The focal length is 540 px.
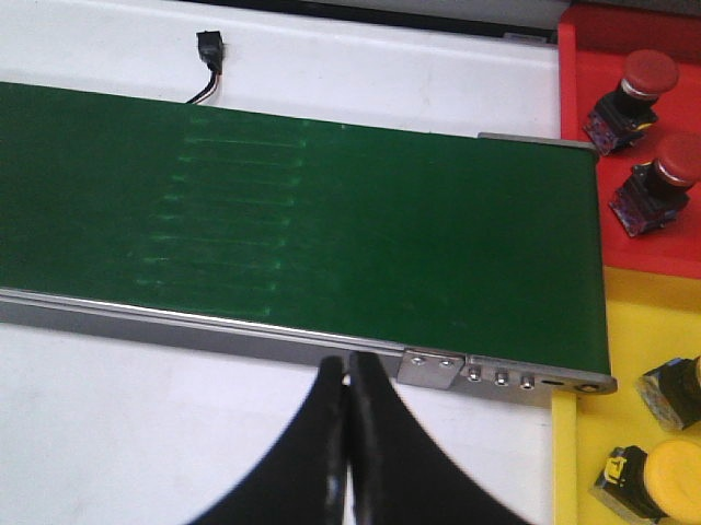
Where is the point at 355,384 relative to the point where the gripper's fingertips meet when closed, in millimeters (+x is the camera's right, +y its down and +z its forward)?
(-1, -8, -19)

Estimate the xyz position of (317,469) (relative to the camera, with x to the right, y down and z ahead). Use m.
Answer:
(-0.004, 0.029, 0.072)

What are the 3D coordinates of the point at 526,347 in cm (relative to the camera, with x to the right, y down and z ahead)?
(9.7, 5.3, 29.3)

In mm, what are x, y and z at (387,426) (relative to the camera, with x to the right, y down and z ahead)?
(6, 27, 83)

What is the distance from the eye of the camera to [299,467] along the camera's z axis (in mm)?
73

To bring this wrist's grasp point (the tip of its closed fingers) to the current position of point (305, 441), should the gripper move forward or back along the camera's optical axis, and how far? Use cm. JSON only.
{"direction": "back", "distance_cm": 3.7}

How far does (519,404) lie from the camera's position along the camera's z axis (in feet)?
1.141

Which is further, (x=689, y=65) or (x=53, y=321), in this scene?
(x=689, y=65)

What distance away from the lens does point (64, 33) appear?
0.498 metres

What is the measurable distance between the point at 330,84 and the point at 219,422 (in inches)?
11.47

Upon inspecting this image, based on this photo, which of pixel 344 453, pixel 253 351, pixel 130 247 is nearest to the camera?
pixel 344 453

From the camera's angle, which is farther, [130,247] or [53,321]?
[53,321]

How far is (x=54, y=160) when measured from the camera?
1.142 ft

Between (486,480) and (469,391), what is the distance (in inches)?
2.10

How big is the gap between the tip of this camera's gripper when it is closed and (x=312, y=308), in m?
0.188

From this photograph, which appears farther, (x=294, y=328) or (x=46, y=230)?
(x=46, y=230)

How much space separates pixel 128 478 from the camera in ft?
1.074

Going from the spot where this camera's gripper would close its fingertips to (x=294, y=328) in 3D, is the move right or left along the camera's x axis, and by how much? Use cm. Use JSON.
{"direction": "left", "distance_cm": 3.2}

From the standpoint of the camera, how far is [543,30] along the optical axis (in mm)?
490

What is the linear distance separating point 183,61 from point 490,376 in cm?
37.5

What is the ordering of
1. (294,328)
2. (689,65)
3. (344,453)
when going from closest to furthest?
(344,453), (294,328), (689,65)

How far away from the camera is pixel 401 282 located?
0.310 metres

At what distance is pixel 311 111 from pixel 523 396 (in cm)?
27.8

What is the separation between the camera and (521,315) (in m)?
0.301

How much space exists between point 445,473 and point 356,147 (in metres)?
0.299

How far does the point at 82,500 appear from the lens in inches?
12.68

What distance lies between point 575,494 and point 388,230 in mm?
181
